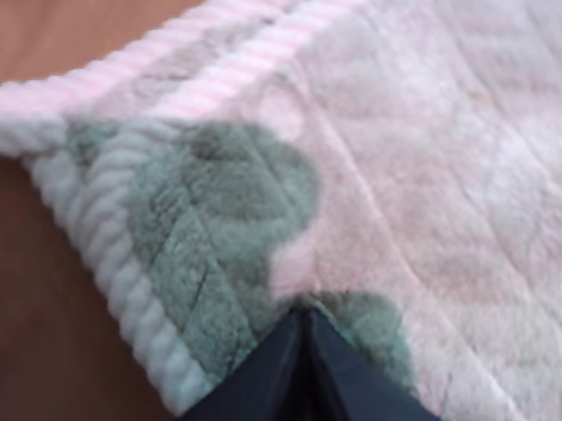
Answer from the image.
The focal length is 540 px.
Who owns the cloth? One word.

Unknown

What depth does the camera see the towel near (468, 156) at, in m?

~0.141 m

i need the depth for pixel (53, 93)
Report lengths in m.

~0.137 m

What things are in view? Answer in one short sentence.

A pink and green quilted cloth with ribbed edging lies on a brown surface, with a dark gripper at the bottom.

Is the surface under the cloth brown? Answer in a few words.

Yes, it's brown.

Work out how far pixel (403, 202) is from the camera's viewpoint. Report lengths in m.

~0.137 m

